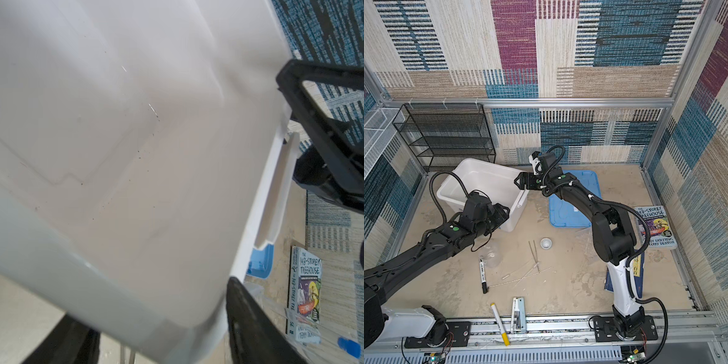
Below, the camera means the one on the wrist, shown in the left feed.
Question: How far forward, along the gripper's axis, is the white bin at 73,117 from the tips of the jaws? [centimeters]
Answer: In the pointing direction, the distance still to close between the jaws and the white bin at 73,117 is 16.7 cm.

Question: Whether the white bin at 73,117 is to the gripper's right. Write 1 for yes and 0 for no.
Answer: 0

